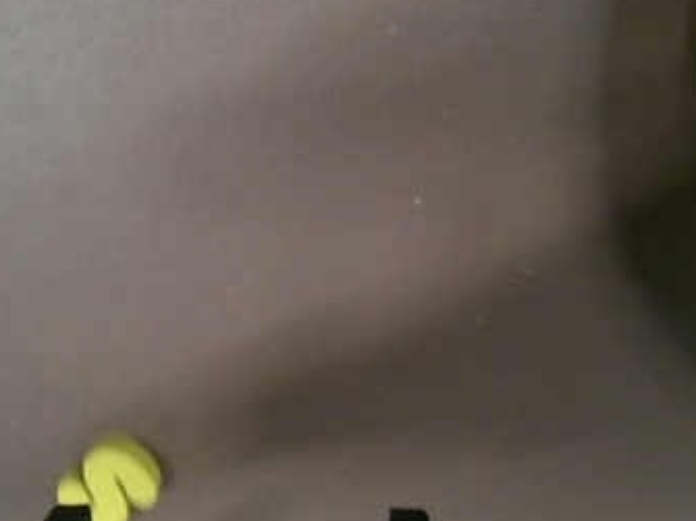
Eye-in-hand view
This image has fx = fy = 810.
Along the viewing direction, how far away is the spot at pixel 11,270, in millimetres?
196
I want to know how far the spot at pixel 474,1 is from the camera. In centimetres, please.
18
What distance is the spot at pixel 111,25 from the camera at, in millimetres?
183
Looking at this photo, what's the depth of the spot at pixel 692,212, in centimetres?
20
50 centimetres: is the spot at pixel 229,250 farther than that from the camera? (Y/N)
N
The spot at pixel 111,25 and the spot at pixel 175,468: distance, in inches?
4
